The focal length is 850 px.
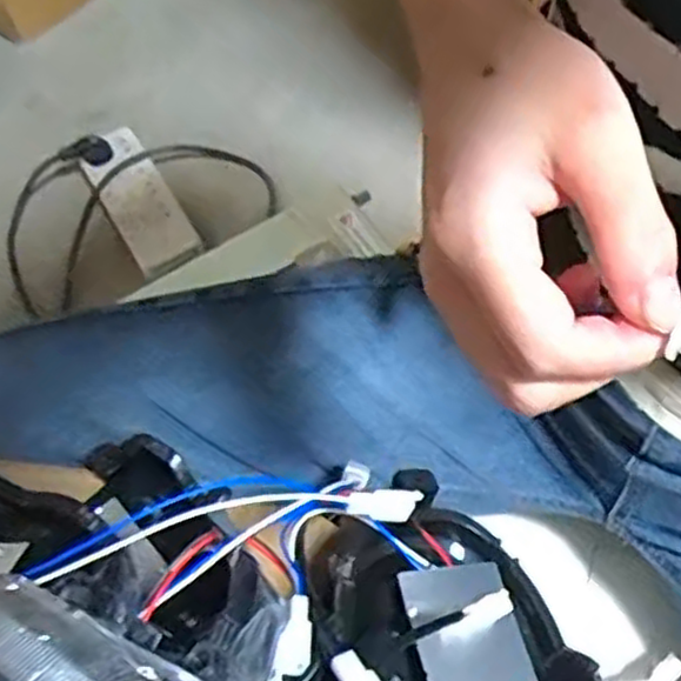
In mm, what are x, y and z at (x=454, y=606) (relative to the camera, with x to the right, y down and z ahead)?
(59, 137, 420)

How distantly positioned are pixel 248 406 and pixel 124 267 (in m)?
0.65

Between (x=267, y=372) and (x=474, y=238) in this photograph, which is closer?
(x=474, y=238)

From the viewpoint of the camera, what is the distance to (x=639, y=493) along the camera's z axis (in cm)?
41.2

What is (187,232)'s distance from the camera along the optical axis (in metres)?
1.04

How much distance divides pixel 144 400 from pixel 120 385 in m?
0.01

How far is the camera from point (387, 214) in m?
1.10

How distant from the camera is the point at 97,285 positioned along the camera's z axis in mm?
1042

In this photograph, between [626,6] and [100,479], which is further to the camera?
[100,479]

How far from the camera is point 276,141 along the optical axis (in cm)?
113.7

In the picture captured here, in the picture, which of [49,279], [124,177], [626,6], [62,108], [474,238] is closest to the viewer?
[474,238]

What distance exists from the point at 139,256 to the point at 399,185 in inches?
13.15

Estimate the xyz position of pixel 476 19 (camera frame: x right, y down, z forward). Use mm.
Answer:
(37, -83, 233)

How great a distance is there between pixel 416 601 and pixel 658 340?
0.25 m

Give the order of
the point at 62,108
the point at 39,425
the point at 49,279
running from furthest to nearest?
the point at 62,108
the point at 49,279
the point at 39,425

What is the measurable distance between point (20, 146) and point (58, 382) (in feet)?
3.02

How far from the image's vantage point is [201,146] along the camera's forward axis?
1121 millimetres

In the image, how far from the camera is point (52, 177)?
1117 mm

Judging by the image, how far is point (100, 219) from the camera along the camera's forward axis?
1.08m

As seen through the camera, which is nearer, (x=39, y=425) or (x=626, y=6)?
(x=626, y=6)

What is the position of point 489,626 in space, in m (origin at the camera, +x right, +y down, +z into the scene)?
(0.078, 0.150, 0.424)

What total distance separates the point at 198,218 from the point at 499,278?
89.2 centimetres

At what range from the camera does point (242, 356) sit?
0.47 meters
